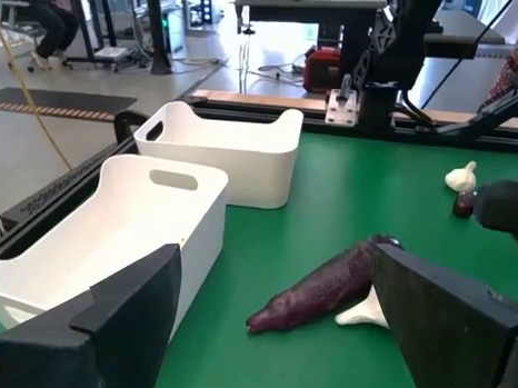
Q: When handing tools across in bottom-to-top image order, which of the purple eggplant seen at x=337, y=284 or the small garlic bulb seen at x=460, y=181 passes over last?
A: the small garlic bulb
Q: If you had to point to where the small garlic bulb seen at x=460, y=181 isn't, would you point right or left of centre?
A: left
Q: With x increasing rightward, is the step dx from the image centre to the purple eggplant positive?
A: yes
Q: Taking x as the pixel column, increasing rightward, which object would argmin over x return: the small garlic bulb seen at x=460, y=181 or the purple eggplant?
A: the purple eggplant
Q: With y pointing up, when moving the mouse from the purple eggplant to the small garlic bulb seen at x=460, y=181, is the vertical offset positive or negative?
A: positive
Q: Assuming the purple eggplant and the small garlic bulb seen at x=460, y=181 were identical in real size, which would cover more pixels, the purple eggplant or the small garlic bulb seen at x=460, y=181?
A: the purple eggplant
